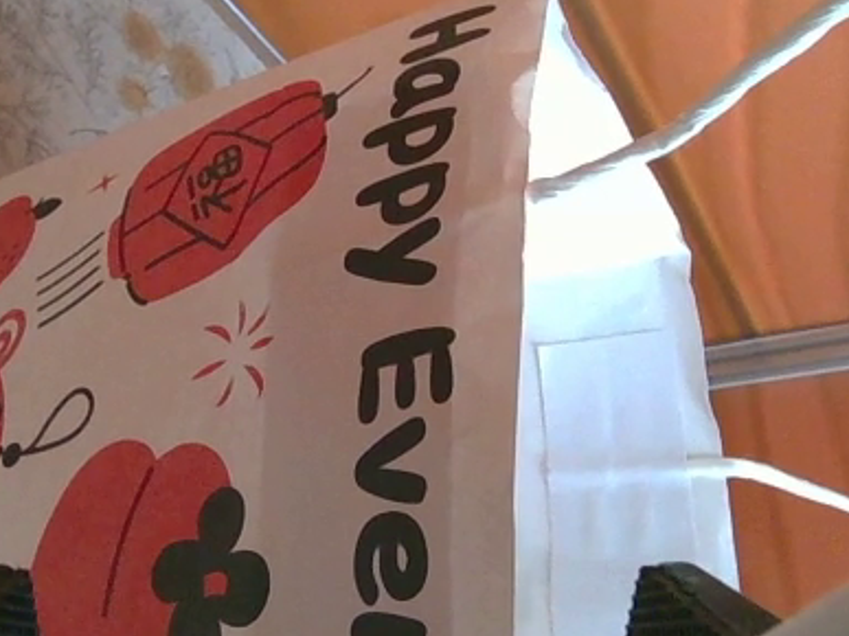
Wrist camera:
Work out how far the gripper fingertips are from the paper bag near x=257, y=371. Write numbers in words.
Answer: Six centimetres.
